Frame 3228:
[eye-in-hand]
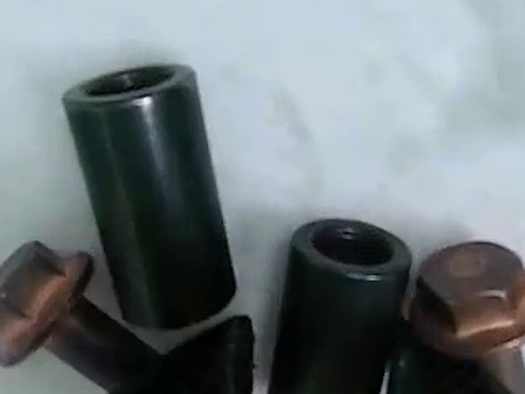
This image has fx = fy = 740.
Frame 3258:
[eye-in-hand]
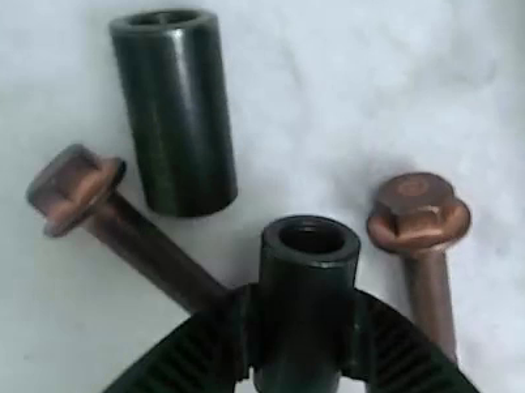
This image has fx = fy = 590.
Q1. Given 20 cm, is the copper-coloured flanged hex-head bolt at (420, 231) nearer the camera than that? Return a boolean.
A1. true

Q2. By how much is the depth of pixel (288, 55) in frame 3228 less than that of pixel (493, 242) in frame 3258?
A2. 2.0 cm

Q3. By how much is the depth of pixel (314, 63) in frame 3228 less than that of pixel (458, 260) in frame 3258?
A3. 2.3 cm

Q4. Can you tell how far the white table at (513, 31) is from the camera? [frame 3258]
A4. 11.1 cm

